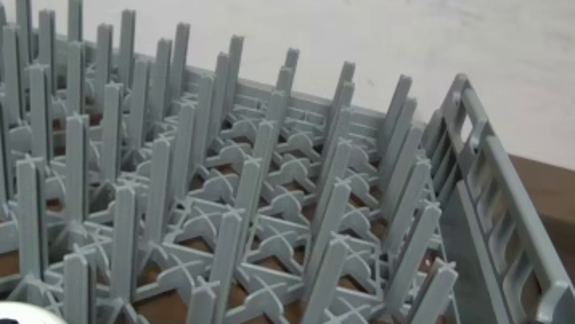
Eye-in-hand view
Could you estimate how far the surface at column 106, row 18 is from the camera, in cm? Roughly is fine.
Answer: 61 cm
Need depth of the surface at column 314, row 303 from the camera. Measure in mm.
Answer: 267 mm
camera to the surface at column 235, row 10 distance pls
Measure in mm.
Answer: 584 mm
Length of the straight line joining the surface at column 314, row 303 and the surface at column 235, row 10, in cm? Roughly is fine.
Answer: 41 cm
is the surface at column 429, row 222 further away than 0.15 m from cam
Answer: yes
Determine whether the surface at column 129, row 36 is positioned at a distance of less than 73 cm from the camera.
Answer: yes
